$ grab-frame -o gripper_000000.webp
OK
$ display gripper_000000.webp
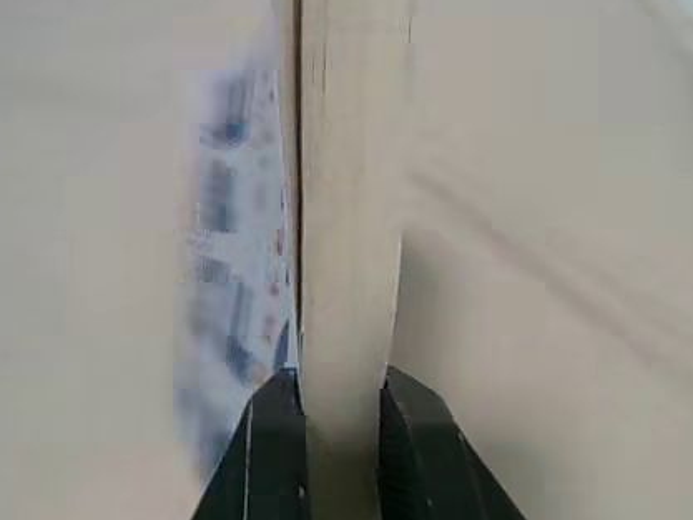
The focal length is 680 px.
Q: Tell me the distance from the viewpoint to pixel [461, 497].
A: 7.4cm
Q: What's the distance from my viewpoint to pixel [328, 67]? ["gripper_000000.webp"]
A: 9.0cm
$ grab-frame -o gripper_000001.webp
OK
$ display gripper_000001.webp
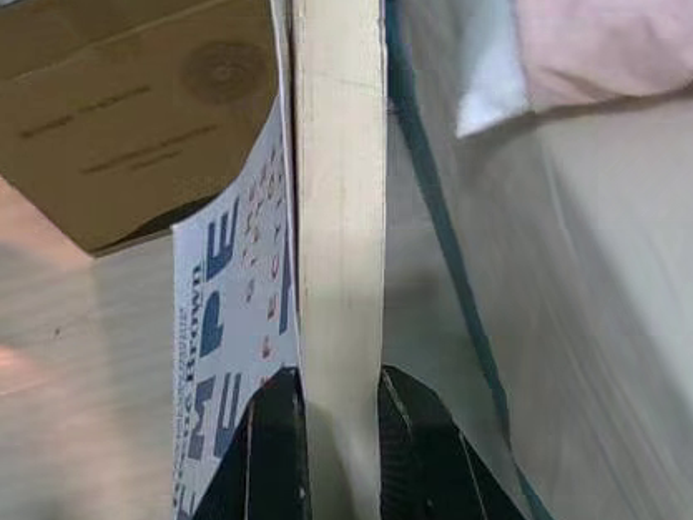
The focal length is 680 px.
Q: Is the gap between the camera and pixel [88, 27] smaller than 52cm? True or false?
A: false
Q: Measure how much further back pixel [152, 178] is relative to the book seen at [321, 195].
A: 77.5cm
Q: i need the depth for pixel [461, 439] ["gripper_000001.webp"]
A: 8.3cm
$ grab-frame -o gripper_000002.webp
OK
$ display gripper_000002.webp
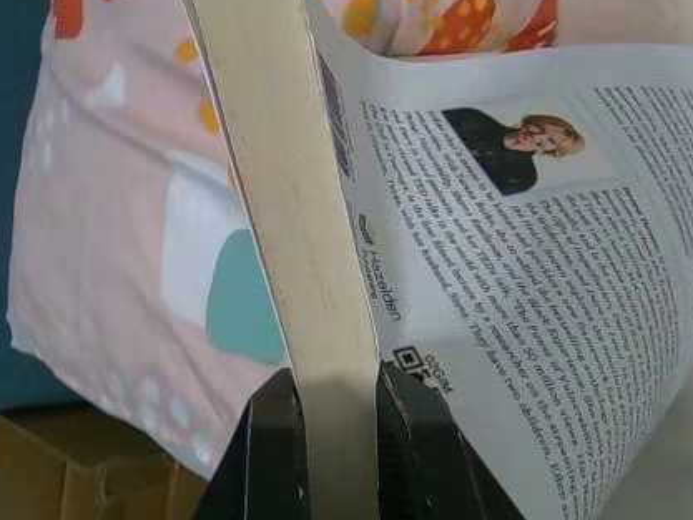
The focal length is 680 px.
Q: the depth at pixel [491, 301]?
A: 13.9cm
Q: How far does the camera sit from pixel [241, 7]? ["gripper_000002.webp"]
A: 11.0cm
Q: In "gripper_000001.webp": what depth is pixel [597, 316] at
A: 38.0cm
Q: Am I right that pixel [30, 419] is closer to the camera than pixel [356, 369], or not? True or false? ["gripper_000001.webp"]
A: false
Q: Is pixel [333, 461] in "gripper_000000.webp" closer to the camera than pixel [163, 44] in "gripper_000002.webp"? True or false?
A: true
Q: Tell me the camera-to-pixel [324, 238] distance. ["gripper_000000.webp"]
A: 9.0cm
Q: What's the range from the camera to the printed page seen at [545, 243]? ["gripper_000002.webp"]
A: 15.3cm
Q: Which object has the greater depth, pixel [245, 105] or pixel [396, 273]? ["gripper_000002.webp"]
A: pixel [396, 273]
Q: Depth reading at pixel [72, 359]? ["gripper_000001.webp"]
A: 95.7cm
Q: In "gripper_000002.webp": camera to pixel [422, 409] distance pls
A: 8.9cm
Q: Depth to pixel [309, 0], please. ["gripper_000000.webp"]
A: 8.9cm
